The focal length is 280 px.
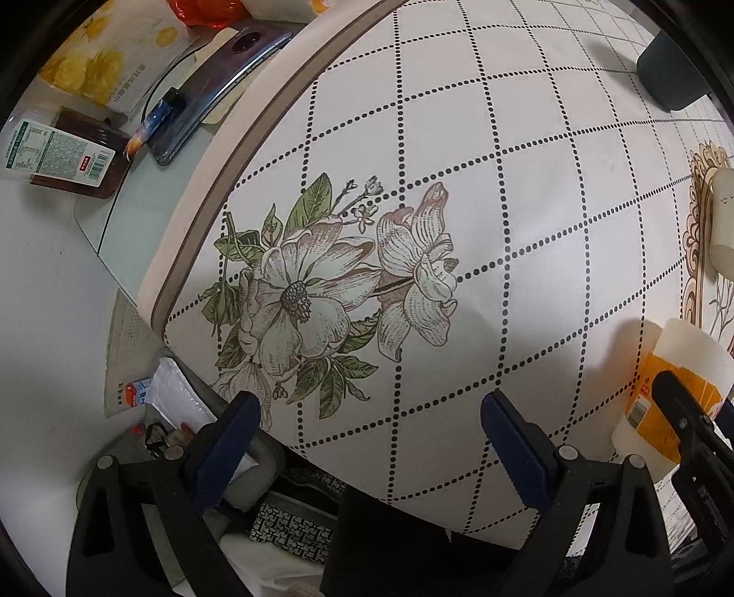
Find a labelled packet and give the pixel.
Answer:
(55, 156)

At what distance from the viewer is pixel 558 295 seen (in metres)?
0.135

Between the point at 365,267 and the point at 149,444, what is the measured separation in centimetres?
72.1

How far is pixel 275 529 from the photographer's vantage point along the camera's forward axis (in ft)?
1.623

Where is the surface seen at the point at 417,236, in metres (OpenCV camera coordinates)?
(0.026, -0.041, 0.146)

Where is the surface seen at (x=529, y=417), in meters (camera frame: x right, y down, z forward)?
(0.097, 0.064, 0.142)

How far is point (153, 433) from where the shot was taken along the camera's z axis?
49.9cm

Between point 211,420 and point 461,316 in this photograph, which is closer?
point 461,316

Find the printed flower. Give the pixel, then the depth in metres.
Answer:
(321, 284), 0.156 metres

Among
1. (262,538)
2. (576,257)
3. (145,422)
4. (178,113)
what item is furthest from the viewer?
(145,422)

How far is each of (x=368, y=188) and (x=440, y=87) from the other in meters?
0.089

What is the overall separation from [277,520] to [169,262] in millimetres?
637

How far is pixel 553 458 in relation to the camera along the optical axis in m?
0.064

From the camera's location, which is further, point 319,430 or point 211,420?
point 211,420

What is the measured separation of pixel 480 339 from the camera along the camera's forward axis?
0.144m

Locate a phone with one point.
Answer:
(206, 92)

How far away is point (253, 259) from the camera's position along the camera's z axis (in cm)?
16.1

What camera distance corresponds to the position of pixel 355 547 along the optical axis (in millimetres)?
228

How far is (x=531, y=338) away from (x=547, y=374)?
25 millimetres

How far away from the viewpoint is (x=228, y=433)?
8.0cm
